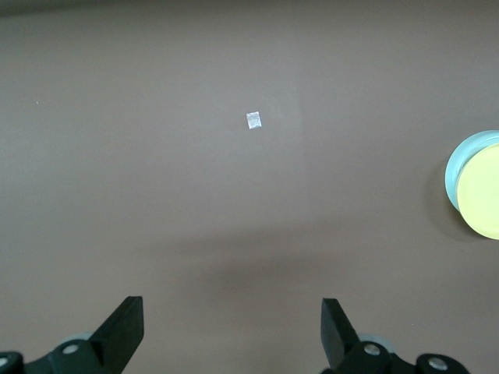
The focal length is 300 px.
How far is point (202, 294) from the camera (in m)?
0.619
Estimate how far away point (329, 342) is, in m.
0.133
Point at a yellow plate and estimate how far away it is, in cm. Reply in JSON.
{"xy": [479, 179], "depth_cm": 56.4}
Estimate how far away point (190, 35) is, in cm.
57.1
